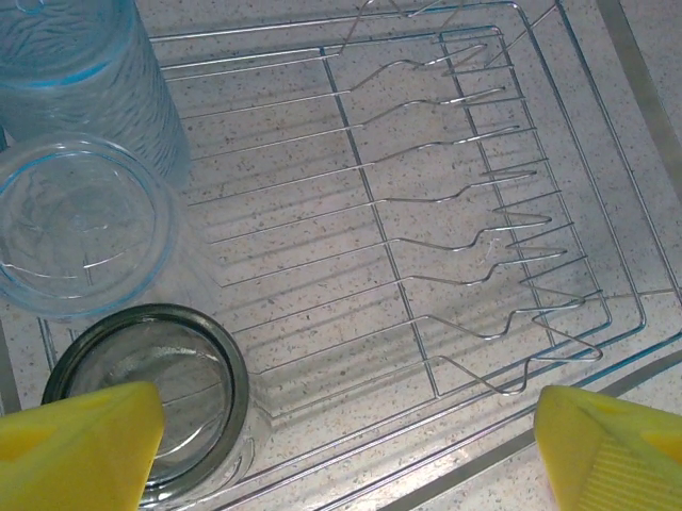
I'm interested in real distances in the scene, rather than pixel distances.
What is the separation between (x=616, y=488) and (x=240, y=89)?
333 millimetres

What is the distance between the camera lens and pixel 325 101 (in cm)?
34.2

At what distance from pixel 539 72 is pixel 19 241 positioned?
0.445 metres

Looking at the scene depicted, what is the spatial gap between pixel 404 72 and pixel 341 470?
32.8 cm

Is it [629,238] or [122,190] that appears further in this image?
[629,238]

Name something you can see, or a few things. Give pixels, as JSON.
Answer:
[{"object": "clear cup", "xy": [80, 218]}]

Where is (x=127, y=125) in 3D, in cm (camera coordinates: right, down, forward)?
(-9.1, -5.5, 17.5)

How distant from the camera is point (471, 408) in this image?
324 millimetres

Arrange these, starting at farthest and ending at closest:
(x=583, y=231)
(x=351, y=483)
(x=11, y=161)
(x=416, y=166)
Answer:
1. (x=583, y=231)
2. (x=416, y=166)
3. (x=351, y=483)
4. (x=11, y=161)

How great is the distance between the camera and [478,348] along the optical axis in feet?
1.101

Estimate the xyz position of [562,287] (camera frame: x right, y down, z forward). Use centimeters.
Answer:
(19.7, 2.9, 36.6)

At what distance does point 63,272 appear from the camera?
0.428 ft

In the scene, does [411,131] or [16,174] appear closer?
[16,174]

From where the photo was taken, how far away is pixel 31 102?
0.466ft

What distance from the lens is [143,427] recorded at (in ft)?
0.285

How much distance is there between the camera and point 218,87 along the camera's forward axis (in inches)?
12.67

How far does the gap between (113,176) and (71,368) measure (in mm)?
62

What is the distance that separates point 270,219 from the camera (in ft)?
1.026
